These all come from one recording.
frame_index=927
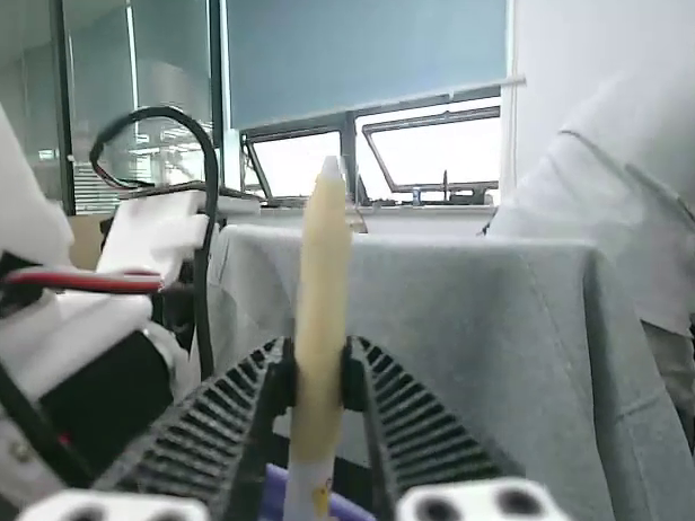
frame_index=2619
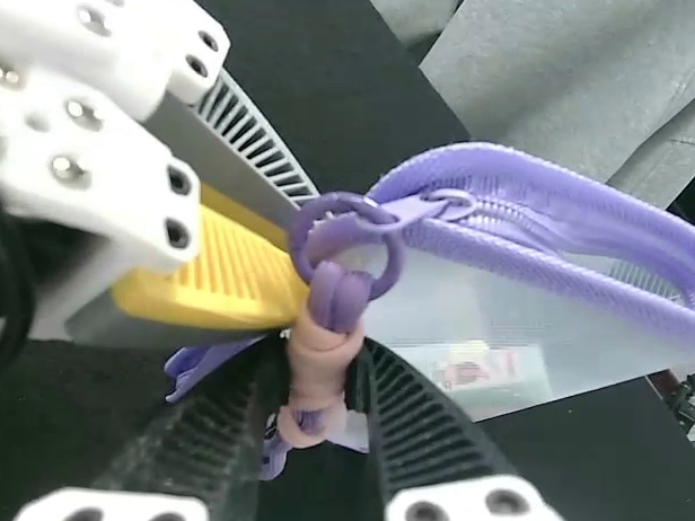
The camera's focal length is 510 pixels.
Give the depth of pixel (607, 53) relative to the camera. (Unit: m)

Around 0.53 m

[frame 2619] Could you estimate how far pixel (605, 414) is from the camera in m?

Around 0.40 m

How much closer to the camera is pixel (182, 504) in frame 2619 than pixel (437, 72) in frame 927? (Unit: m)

2.05 m

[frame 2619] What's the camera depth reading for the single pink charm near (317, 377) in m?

Around 0.12 m

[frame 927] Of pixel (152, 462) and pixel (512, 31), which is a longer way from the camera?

Pixel (512, 31)

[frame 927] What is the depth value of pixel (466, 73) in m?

Around 2.05 m

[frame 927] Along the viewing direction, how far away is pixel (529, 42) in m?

Around 1.92 m

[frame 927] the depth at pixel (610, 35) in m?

Around 1.77 m

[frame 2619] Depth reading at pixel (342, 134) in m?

Around 0.40 m

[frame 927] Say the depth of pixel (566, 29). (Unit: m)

Around 1.84 m

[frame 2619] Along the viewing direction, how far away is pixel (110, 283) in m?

Around 0.07 m

